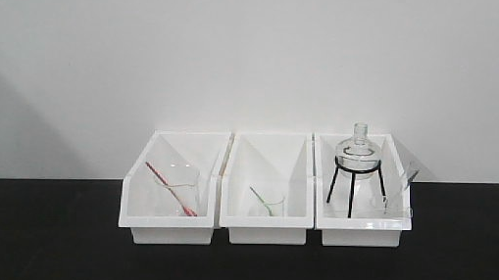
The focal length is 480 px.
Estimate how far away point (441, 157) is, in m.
0.986
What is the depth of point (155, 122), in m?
0.966
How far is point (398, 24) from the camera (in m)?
0.878
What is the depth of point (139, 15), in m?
0.883
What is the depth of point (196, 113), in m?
0.955
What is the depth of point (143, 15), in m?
0.882
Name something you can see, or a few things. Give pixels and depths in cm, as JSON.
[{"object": "red stirring rod", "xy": [180, 203], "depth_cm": 90.7}, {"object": "round glass flask", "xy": [360, 152], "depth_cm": 83.4}, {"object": "small beaker in middle bin", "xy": [265, 207], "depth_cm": 89.5}, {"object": "glass beaker in left bin", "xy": [183, 179], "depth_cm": 98.3}]
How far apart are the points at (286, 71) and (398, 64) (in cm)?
21.1
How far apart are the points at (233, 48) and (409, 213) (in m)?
0.434
